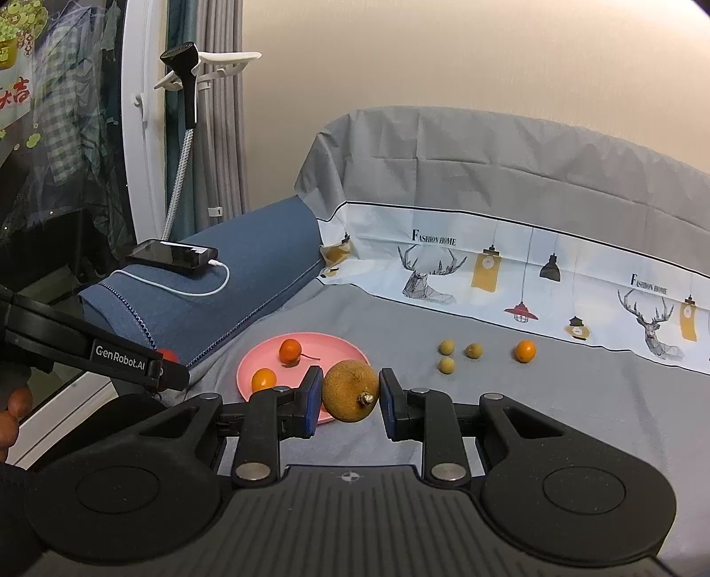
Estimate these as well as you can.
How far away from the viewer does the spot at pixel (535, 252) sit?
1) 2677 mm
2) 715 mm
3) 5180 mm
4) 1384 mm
2
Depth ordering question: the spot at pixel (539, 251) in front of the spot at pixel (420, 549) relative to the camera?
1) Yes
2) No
2
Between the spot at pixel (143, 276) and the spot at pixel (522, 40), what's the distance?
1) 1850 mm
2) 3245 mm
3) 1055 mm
3
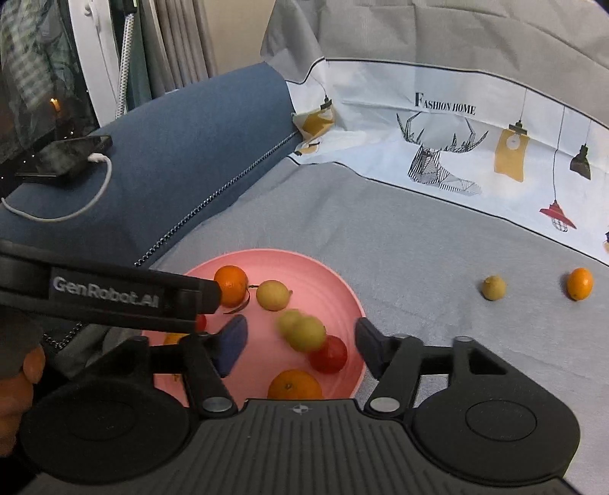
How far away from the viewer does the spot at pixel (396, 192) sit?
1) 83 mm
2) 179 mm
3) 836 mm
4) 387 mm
4
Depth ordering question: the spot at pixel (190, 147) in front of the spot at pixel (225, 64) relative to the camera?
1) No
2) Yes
2
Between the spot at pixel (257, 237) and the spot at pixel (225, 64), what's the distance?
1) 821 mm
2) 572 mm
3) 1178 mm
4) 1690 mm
1
